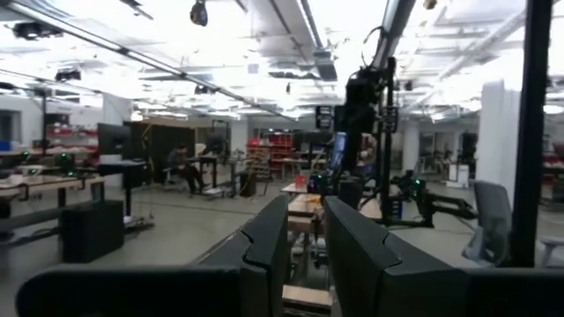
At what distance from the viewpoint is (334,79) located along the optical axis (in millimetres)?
5545

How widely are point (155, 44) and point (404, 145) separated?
15.433 ft

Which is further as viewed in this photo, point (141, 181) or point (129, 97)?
point (129, 97)

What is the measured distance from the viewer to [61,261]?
297.4 centimetres

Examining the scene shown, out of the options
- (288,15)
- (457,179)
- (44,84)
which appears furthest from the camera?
(44,84)

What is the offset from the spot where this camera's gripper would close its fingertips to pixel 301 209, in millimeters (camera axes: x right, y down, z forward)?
(123, 338, 2008)

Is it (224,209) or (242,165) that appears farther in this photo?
(242,165)

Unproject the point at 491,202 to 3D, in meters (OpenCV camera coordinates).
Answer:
(1.529, 0.303, 2.082)

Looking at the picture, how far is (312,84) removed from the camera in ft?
19.03

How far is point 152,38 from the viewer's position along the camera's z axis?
15.577 feet

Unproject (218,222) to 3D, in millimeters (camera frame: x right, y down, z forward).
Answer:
(-1021, 967, 4491)

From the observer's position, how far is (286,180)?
623.3 centimetres

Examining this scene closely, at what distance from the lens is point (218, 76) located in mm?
5691

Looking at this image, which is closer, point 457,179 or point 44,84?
point 457,179

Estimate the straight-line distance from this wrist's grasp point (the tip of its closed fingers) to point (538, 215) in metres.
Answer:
0.75

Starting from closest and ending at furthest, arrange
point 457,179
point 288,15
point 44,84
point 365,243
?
point 365,243
point 288,15
point 457,179
point 44,84

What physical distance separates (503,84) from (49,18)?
20.257 ft

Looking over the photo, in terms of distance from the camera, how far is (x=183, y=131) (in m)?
5.60

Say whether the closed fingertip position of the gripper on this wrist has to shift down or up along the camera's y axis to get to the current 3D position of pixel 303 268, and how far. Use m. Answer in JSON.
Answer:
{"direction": "down", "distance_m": 1.036}

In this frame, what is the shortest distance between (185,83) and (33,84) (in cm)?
269.1

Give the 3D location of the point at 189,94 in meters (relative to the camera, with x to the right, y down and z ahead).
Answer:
(-1.914, -1.352, 5.806)

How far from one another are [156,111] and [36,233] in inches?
128.24

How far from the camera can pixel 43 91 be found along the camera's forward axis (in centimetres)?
521.3

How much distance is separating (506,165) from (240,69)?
4.60 metres

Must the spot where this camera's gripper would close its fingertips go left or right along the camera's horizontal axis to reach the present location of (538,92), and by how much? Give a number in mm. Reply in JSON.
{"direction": "right", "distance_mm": 523}

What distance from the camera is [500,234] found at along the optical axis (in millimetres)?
2081

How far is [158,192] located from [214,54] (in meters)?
3.22
